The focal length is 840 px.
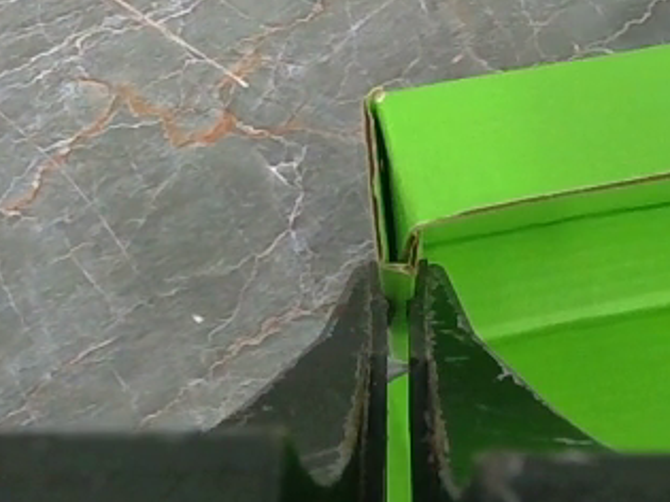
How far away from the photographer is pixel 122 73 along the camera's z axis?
0.677 feet

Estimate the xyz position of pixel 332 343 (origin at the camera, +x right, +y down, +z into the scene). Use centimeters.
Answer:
(0.0, 1.2, 11.0)

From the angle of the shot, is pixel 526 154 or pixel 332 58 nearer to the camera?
pixel 526 154

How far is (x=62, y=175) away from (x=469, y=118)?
123 millimetres

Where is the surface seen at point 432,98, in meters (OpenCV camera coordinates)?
(0.013, -0.021, 0.112)

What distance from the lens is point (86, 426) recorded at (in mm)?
188

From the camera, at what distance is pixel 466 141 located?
0.357 feet

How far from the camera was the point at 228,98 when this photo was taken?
20.3 centimetres

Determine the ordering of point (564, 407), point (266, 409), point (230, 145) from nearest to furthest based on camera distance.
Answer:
1. point (266, 409)
2. point (564, 407)
3. point (230, 145)

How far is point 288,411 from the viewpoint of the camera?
0.088 meters

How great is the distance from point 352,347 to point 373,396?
1.5cm

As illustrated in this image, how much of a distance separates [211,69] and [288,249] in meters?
0.050

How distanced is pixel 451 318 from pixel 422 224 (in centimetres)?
2.2

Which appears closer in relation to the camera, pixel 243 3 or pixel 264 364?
pixel 264 364

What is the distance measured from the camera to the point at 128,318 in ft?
0.631

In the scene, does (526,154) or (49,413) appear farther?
(49,413)

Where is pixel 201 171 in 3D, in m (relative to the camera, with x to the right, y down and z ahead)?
(-0.031, -0.019, 0.199)

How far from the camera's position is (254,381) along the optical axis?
187mm

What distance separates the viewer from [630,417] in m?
0.174

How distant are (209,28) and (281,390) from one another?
13.5 centimetres

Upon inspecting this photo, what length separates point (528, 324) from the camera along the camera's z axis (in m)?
0.180

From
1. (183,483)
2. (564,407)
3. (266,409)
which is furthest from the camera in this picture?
(564,407)

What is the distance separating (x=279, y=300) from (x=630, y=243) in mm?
79
